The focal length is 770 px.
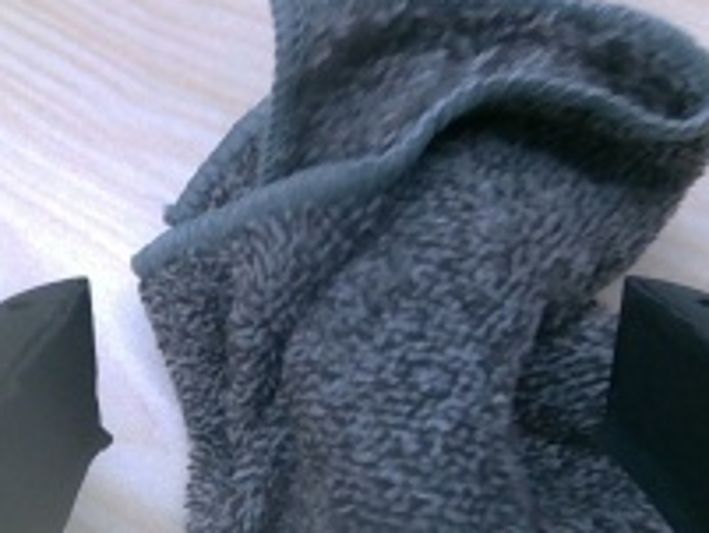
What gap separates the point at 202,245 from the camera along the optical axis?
129mm

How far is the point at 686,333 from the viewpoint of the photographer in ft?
0.286

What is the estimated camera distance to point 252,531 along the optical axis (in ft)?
0.399

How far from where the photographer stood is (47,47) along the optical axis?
0.201m

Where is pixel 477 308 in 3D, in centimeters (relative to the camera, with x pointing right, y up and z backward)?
(1.7, -0.6, -10.7)

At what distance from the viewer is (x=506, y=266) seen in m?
0.111

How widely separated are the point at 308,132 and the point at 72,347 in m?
0.060

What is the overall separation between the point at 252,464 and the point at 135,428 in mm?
42

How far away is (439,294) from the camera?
10.7cm

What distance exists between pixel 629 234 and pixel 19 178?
0.138 meters

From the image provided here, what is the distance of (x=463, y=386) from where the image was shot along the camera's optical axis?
0.102 meters

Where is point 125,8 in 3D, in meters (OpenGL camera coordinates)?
(-0.064, 0.071, -0.209)

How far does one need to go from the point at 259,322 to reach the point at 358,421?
2.4 cm

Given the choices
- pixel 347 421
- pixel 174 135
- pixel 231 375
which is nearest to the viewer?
pixel 347 421

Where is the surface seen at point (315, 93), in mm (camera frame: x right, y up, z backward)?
(-7, 30, -132)

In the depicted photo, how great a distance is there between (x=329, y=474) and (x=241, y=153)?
69mm

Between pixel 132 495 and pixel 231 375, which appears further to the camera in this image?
pixel 132 495

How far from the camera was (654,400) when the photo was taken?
0.093m

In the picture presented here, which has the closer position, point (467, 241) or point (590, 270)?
point (467, 241)

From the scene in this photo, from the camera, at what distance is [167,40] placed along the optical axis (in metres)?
0.204

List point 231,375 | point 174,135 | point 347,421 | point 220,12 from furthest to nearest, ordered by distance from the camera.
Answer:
point 220,12 > point 174,135 > point 231,375 > point 347,421

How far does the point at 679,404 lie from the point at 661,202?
0.229 feet
